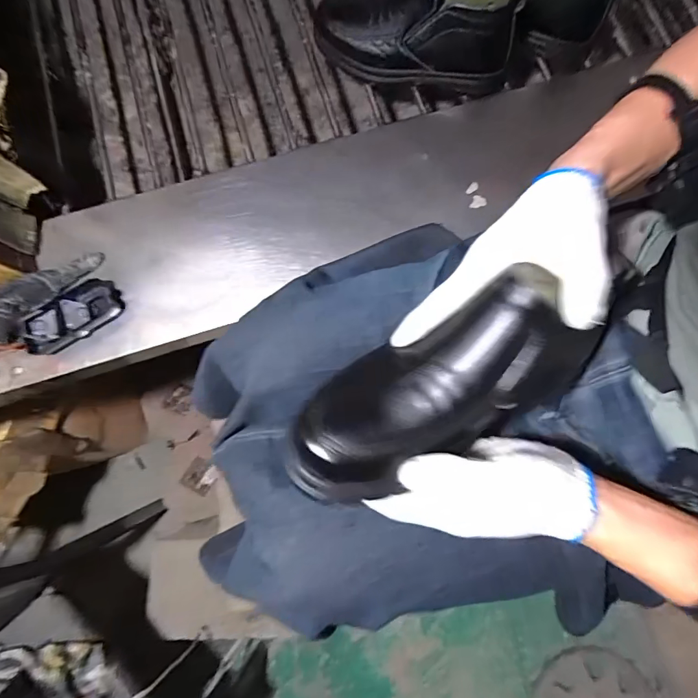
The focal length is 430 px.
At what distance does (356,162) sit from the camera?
569 millimetres

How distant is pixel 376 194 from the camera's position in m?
0.566

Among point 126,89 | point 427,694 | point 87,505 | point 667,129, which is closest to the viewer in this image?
point 667,129

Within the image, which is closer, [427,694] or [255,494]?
[255,494]

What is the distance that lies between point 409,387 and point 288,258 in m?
0.319

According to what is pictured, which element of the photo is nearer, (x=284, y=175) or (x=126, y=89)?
(x=284, y=175)

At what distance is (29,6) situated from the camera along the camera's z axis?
0.749 metres

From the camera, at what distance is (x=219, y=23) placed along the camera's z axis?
83.0 cm

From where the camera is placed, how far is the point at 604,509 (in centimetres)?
30.0

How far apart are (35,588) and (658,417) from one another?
0.927 metres

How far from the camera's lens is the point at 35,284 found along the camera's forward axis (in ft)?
1.812

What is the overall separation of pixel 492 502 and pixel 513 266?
16.7 cm

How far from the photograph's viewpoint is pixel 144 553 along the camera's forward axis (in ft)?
3.927

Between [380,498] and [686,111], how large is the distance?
1.274 ft

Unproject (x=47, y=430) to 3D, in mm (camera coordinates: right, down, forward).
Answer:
(-560, 150, 870)

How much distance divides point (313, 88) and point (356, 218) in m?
0.354

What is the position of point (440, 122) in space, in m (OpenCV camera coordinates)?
(0.128, -0.315, 0.578)

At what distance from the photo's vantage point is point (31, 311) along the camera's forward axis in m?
0.545

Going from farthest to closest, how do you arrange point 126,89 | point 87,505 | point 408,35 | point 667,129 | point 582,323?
point 87,505
point 126,89
point 408,35
point 667,129
point 582,323

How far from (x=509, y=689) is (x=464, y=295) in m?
1.165

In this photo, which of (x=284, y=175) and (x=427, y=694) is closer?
(x=284, y=175)

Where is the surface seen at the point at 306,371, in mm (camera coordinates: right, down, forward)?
(-38, 20, 410)

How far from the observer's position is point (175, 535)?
1118 millimetres
